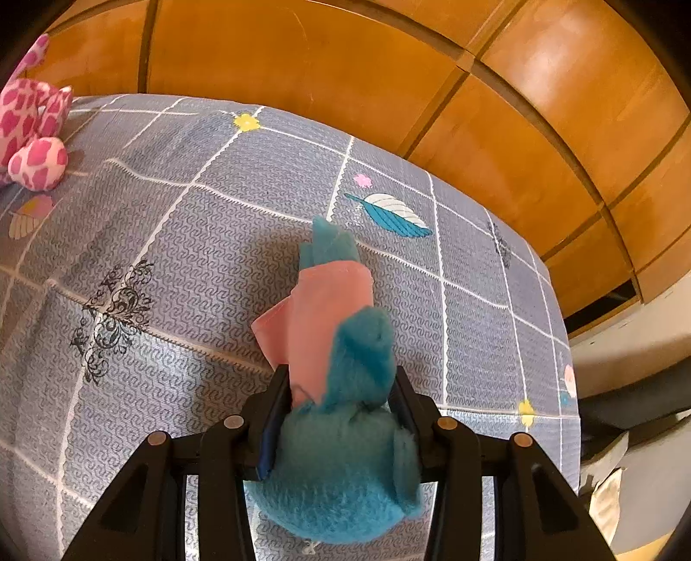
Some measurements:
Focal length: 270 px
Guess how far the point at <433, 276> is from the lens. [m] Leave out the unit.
0.206

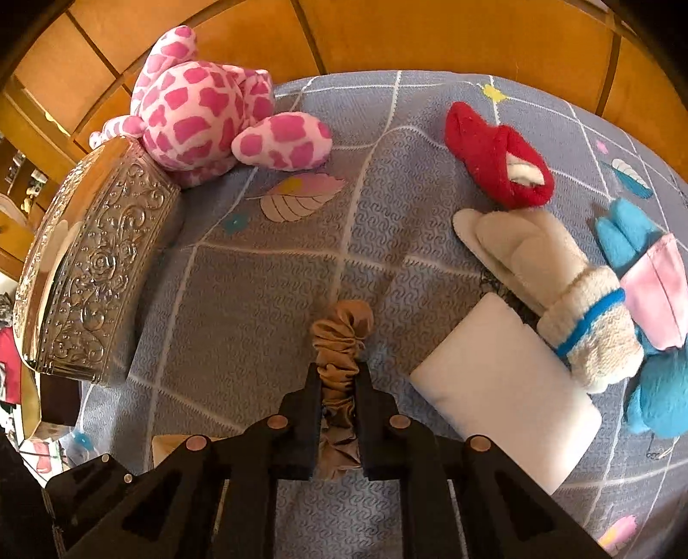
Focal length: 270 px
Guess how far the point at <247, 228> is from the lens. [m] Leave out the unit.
0.171

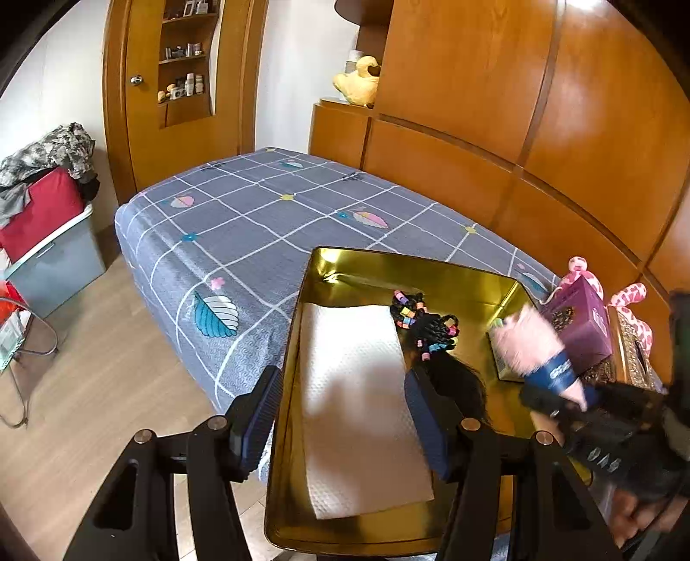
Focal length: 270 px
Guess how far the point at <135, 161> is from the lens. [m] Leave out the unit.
1.030

